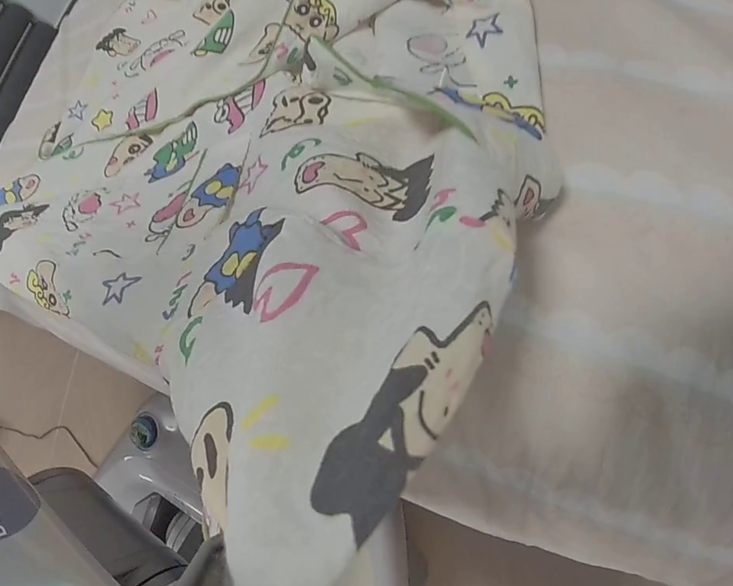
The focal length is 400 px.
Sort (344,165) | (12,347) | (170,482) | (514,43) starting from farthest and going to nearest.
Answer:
(12,347), (170,482), (514,43), (344,165)

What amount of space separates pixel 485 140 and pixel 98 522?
1.185 ft

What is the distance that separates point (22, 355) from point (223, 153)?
4.346 ft

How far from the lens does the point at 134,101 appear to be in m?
0.311

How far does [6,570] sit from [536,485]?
0.262 m

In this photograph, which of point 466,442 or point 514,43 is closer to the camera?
point 466,442

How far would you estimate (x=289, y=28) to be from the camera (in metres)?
0.249

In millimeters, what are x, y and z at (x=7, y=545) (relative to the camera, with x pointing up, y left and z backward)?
(-135, 178, -129)

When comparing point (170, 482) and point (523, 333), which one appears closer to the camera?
point (523, 333)

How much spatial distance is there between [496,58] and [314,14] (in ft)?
0.401

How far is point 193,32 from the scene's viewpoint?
31.8 centimetres

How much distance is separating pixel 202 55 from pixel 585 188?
29.6cm

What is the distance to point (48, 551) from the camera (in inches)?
5.51

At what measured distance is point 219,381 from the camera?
0.339 ft

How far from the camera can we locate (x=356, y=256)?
0.391 feet

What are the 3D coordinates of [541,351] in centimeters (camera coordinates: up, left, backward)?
(-2.5, -8.1, -18.7)

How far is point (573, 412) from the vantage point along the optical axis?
17.8 cm

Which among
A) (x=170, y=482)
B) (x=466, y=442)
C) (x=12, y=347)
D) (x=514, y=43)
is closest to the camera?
(x=466, y=442)

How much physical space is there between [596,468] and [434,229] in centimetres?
13.6

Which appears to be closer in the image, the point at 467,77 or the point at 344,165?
the point at 344,165

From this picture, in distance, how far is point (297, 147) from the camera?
167 millimetres

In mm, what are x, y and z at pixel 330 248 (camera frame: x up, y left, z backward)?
(13, 10, -117)

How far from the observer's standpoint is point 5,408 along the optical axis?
966mm
